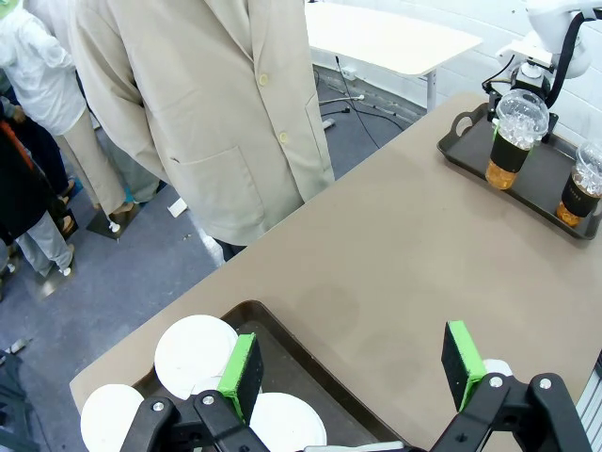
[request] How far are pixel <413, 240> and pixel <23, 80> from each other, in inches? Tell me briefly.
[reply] Best guess: 65.6 in.
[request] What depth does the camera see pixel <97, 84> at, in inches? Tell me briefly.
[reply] Roughly 16.4 in from the viewpoint.
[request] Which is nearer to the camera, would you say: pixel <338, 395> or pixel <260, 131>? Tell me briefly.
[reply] That's pixel <338, 395>.
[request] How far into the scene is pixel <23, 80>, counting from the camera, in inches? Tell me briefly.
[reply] I'd say 41.1 in.
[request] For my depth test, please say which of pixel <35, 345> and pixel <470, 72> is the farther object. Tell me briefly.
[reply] That would be pixel <470, 72>.
